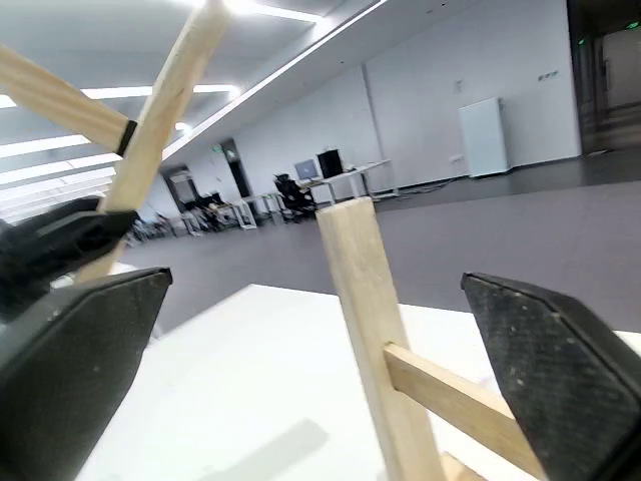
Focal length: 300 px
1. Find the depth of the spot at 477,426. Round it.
Around 14 cm.
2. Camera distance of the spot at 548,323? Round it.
Around 6 cm.
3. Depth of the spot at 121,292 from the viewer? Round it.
Around 7 cm.
